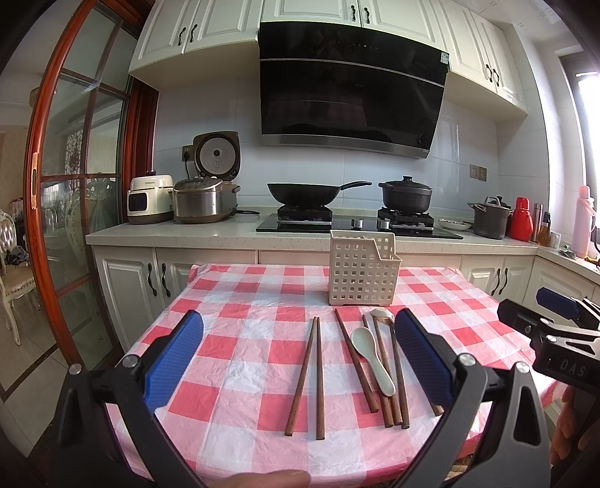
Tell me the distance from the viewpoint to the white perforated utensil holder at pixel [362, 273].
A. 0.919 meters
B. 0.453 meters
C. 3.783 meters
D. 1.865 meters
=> B
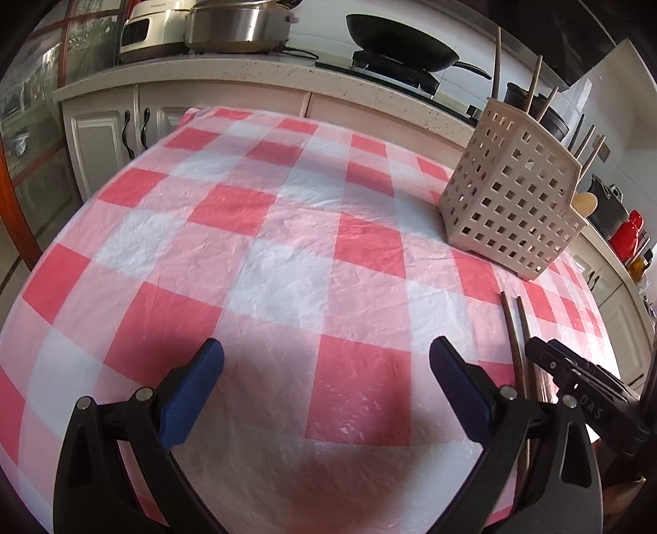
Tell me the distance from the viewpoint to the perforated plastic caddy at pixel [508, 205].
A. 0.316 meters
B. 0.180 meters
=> B
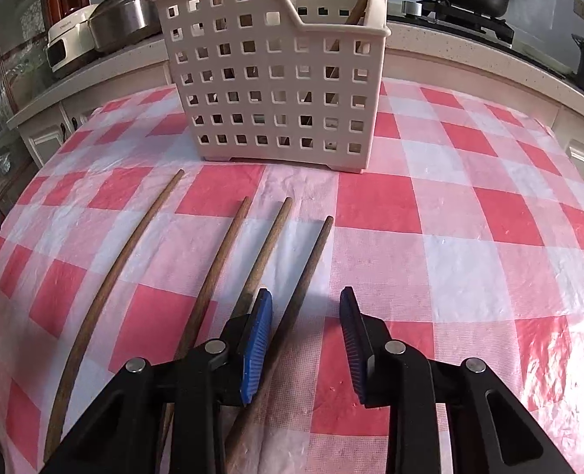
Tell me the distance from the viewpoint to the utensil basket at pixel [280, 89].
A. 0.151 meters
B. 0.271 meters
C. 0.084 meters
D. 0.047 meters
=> A
